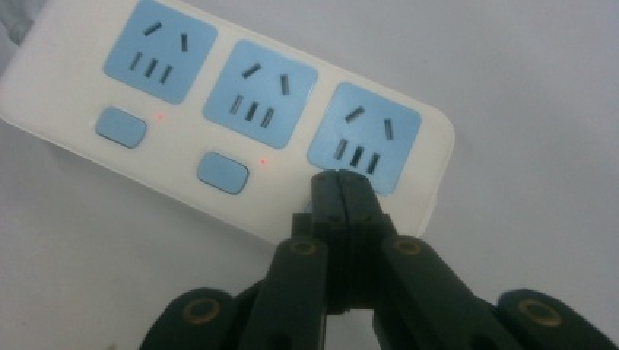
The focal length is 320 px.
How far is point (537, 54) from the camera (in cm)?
15.6
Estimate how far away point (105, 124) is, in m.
0.12
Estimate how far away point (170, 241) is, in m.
0.14
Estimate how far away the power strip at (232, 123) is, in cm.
12.1
